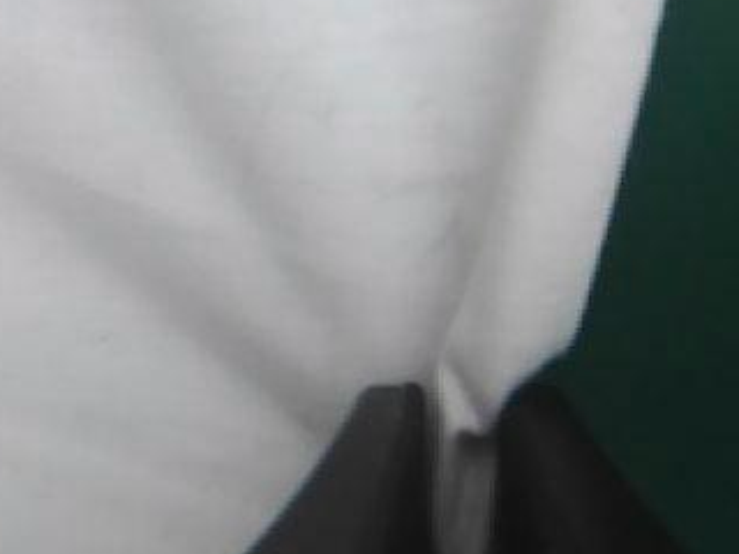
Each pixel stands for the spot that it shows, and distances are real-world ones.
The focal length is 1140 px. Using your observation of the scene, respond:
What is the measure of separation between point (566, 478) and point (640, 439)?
0.053 metres

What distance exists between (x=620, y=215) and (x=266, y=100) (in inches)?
1.76

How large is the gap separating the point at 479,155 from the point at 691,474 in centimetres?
5.1

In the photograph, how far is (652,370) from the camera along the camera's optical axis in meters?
0.142

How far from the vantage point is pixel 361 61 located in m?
0.133

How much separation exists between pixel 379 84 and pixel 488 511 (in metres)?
0.050

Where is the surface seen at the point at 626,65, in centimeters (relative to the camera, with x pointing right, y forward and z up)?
(2.8, 12.1, 2.3)

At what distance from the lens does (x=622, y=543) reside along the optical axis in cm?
8.8

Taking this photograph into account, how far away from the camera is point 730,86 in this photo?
0.124 meters

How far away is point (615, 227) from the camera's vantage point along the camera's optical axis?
136 millimetres

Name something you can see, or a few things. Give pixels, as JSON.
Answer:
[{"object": "T-shirt", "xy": [172, 15]}]

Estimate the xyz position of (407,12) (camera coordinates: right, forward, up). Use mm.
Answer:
(4, 130, 31)

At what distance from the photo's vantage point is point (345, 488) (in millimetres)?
97

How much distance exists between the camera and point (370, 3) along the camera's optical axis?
5.13 inches

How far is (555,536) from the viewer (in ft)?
0.295
